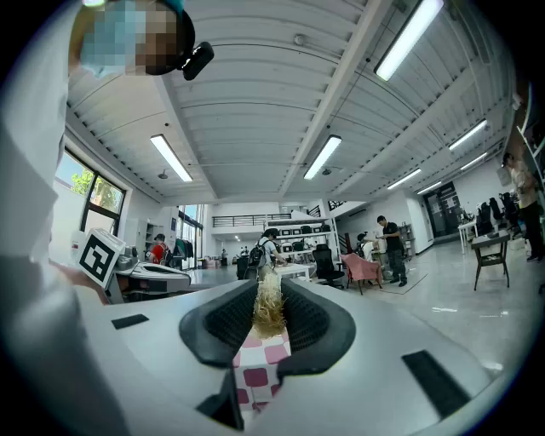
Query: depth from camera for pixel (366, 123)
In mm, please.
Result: 1594
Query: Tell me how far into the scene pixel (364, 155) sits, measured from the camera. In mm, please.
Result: 2407
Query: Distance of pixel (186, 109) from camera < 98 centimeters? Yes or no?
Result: No.
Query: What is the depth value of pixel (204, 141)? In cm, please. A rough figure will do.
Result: 187
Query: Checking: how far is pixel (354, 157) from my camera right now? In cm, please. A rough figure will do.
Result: 248
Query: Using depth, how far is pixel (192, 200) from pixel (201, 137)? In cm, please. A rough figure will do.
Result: 224
